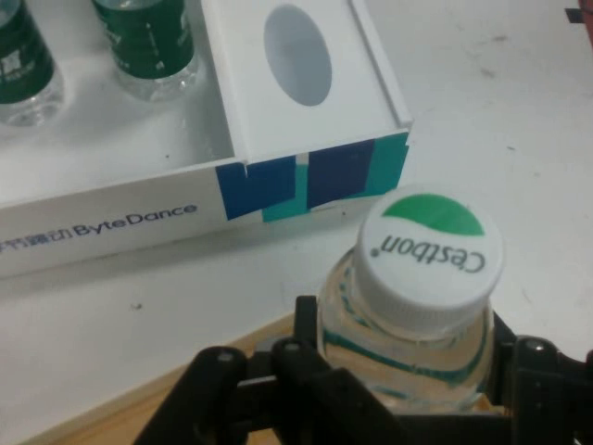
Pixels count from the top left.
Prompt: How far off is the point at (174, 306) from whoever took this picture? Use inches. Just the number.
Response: 14.5

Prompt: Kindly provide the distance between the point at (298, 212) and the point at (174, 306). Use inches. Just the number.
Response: 4.2

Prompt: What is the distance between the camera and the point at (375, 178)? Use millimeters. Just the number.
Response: 380

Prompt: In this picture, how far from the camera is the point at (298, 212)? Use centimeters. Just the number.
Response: 39.6

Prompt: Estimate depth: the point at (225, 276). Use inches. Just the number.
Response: 14.9

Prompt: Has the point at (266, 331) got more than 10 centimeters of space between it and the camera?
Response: yes

